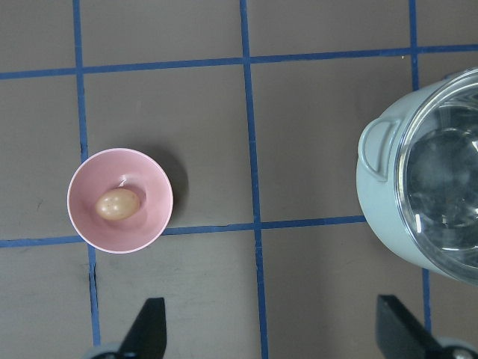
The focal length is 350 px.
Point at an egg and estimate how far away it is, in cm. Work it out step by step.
Pixel: (118, 203)
Edge pixels: (96, 212), (138, 197)
Size in the image = √((138 - 96)² + (212 - 197)²) = 45 px
Real size ≈ 6.0 cm
Distance from the camera = focal length · real size / size in the image = 350 · 6.0 / 45 = 46.7 cm
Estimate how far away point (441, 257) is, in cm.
37.1
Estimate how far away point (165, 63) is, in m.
0.495
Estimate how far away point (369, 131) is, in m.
0.378
